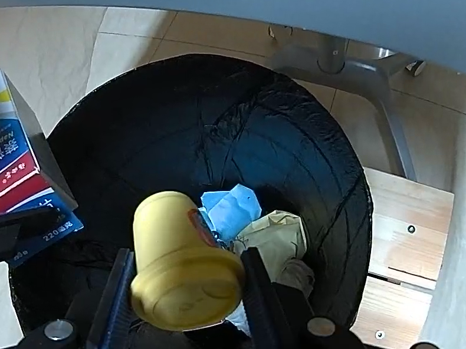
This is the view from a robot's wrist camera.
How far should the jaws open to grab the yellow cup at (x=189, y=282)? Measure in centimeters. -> 3.2
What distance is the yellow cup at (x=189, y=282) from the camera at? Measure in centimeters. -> 9.6
